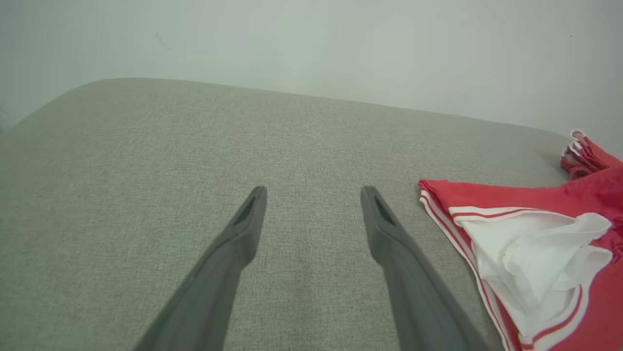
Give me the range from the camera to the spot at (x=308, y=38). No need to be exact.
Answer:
51 centimeters
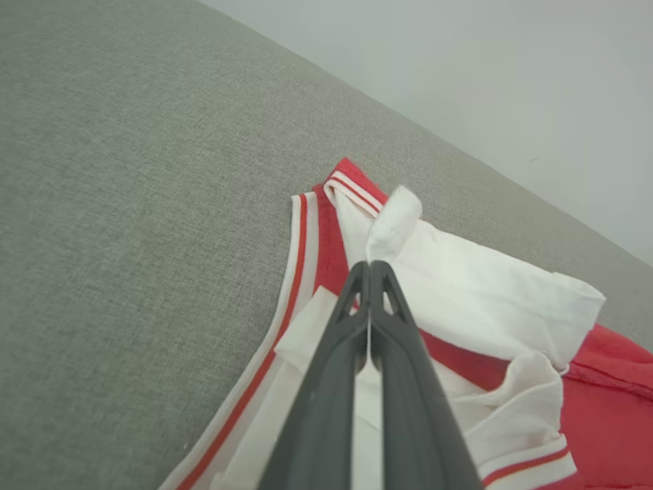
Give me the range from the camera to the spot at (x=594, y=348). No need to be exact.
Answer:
20 centimeters
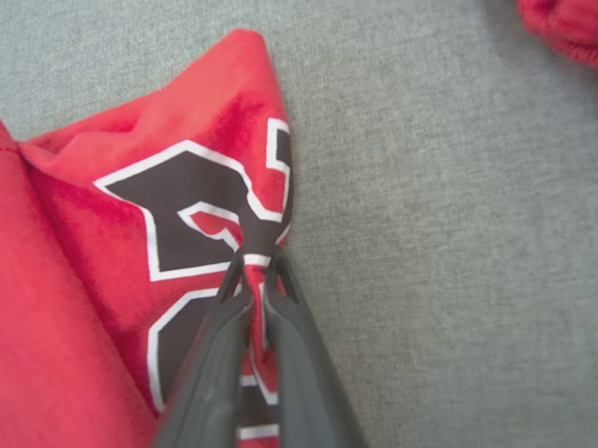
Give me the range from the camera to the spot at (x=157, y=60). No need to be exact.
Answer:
13 centimeters
